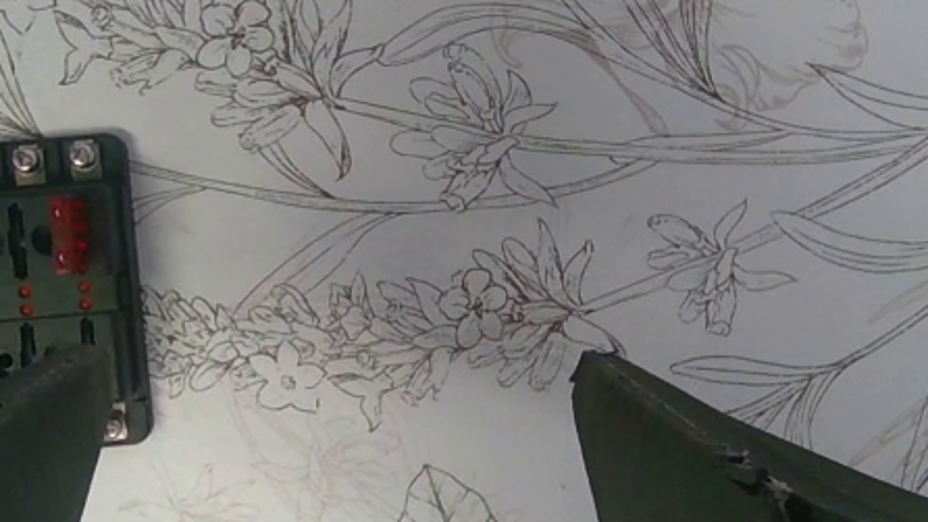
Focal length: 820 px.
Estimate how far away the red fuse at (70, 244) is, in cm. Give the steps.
Actual span ≈ 1.9 cm
Edge pixels: (70, 198), (70, 273)
Apparent span = 273 - 198 = 75 px
Distance = focal length · actual span / apparent span = 820 · 1.9 / 75 = 20.8 cm
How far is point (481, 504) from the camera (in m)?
0.235
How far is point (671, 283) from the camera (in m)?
0.235
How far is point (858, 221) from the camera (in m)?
0.238
